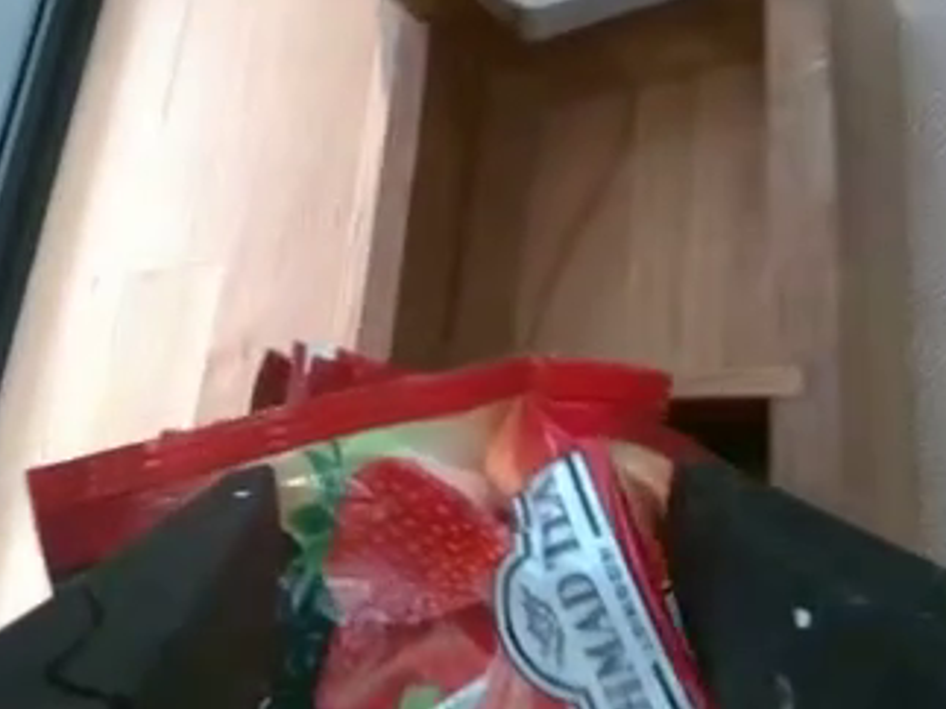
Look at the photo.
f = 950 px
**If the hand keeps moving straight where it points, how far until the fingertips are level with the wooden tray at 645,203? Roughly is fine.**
9 cm

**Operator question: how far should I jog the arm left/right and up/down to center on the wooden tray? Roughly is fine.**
right 4 cm, up 1 cm

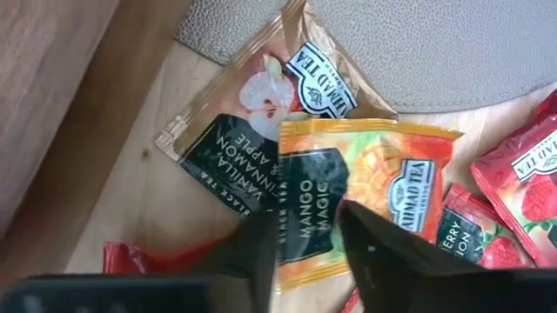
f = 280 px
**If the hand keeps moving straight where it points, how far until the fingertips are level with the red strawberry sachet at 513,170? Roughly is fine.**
2 cm

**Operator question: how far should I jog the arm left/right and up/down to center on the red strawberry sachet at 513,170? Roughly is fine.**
right 10 cm, up 1 cm

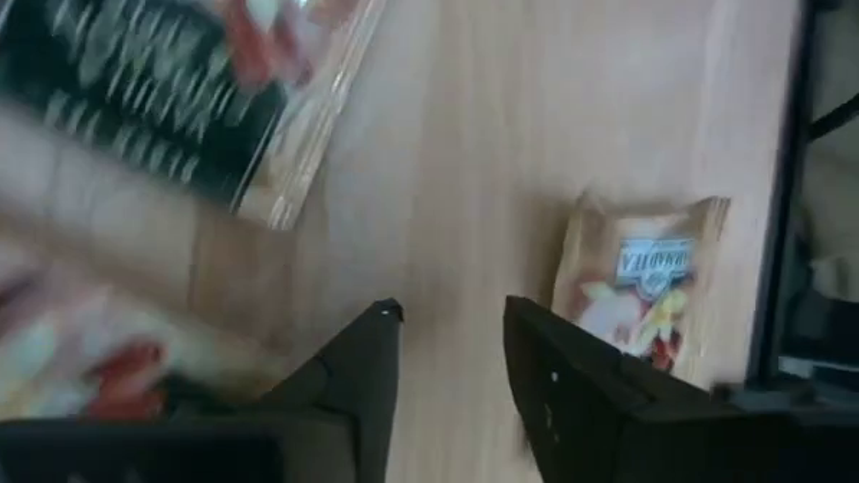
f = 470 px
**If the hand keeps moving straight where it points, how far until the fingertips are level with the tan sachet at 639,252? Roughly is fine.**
2 cm

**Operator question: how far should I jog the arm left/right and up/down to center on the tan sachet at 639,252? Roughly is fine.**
right 5 cm, up 1 cm

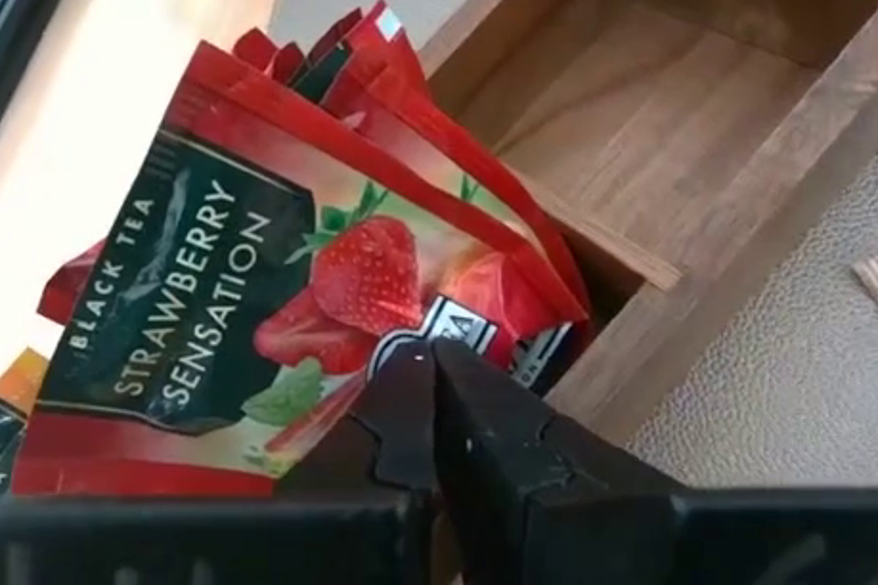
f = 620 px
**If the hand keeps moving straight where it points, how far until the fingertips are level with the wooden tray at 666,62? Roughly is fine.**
6 cm

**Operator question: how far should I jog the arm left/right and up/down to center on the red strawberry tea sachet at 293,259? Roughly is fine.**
left 2 cm, up 2 cm

